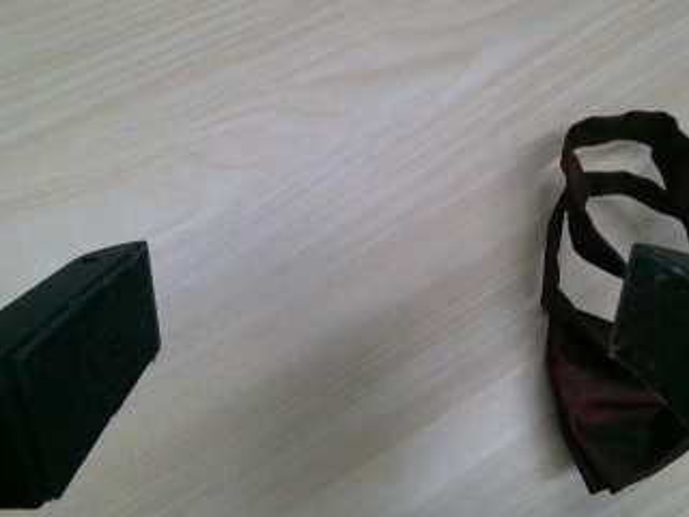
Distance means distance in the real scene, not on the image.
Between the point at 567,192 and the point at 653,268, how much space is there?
79 millimetres

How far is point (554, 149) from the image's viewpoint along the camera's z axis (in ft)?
0.599

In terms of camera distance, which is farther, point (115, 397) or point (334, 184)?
point (334, 184)

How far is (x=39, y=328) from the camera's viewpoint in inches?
2.49

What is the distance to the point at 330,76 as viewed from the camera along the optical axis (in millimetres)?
188

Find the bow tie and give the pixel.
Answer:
[593, 390]

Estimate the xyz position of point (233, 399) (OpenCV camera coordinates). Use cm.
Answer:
(-3.6, 4.6, 15.3)

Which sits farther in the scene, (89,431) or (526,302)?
(526,302)

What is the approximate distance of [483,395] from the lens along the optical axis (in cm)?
15.7

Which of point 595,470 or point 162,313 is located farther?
point 162,313

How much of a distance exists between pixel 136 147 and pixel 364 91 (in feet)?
0.297

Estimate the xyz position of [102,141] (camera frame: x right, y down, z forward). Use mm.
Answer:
(-91, -44, 177)

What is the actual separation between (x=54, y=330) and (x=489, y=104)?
0.173 meters

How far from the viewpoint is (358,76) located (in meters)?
0.188

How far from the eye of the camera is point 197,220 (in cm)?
17.0

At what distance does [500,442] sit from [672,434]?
5.3cm

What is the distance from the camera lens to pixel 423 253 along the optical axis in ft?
0.555

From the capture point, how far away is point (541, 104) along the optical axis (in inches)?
7.40
